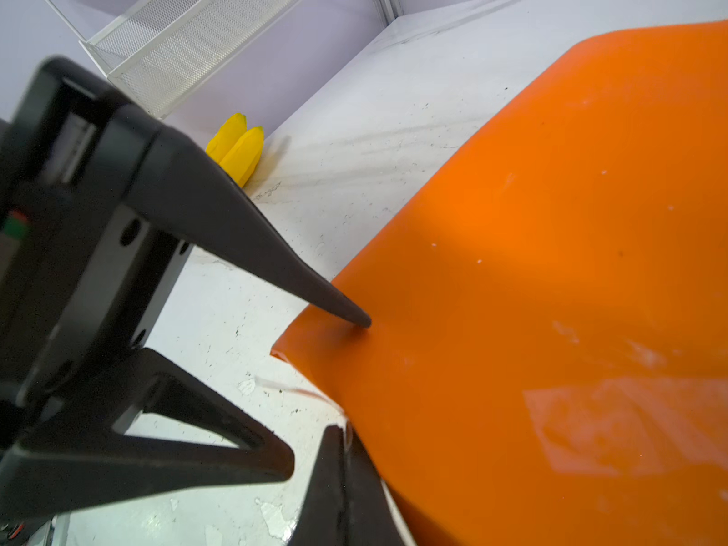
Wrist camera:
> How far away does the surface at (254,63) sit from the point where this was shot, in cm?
51.6
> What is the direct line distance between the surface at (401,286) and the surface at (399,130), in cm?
27.3
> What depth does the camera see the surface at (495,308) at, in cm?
10.1
